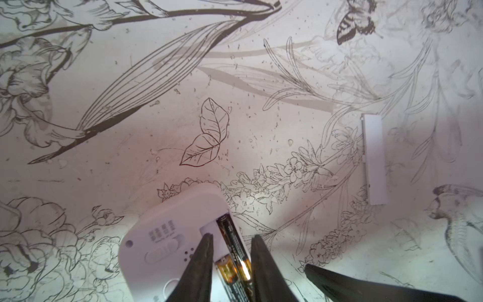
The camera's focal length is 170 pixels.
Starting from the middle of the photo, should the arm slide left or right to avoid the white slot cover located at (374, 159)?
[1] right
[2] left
2
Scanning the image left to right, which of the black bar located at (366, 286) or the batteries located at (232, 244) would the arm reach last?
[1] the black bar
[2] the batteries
1
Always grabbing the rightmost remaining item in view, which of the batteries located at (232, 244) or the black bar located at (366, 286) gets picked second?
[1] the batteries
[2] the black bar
1
